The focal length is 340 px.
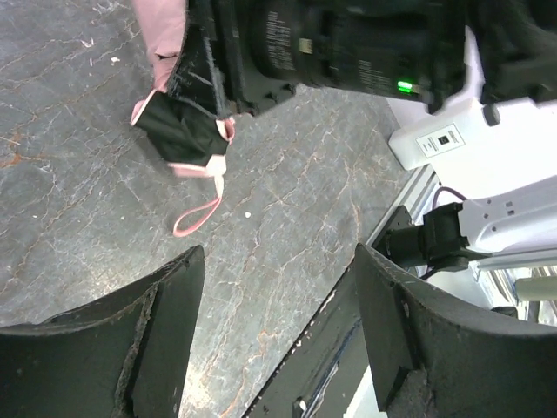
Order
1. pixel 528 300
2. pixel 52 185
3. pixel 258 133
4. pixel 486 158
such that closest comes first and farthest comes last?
pixel 52 185, pixel 258 133, pixel 486 158, pixel 528 300

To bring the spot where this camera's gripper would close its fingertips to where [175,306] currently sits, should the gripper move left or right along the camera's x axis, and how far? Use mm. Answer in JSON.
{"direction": "left", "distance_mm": 33}

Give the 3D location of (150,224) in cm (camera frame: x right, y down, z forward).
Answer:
(-12.2, 1.3, 31.2)

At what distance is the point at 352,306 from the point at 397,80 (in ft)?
1.206

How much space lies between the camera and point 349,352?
0.442 metres

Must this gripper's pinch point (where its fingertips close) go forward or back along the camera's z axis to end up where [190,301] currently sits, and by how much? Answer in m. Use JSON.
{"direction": "back", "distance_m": 0.023}

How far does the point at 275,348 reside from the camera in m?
0.371

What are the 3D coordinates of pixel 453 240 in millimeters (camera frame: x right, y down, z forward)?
(221, 40, 440)

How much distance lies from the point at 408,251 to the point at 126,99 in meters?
0.421

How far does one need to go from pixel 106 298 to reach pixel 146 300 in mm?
12

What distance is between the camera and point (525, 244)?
2.478ft

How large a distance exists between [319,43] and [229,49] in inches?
2.19

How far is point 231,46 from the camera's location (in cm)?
19.3

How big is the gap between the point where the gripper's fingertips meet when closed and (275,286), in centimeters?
25.2

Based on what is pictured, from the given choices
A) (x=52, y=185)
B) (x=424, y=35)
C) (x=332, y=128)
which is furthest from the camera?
(x=332, y=128)

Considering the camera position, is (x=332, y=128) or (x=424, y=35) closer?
(x=424, y=35)

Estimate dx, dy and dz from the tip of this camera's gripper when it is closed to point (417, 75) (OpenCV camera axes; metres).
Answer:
(0.063, -0.081, 0.006)

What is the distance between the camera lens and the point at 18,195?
0.821 feet

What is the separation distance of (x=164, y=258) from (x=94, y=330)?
0.258 m

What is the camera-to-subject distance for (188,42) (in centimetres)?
22.2

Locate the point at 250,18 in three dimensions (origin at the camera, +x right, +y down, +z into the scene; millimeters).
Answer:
(-19, -106, 189)

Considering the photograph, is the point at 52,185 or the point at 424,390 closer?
the point at 424,390

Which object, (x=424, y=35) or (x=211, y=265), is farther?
(x=211, y=265)

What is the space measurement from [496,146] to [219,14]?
0.693 metres

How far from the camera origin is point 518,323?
67 millimetres

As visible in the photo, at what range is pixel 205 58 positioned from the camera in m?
0.222

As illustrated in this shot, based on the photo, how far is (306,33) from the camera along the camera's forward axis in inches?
6.80
